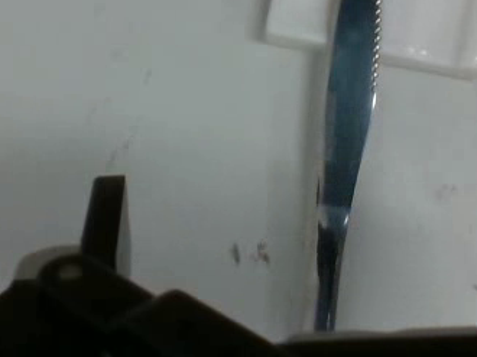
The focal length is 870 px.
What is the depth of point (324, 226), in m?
0.30
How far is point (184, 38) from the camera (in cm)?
32.5
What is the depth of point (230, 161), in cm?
31.3
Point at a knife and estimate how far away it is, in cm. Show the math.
Position in the image: (349, 106)
Endpoints: (326, 105), (372, 110)
Apparent size = √((372 - 326)² + (110 - 105)²) = 46 px
Real size ≈ 1.5 cm
Distance = focal length × real size / apparent size = 870 × 1.5 / 46 = 28.4 cm
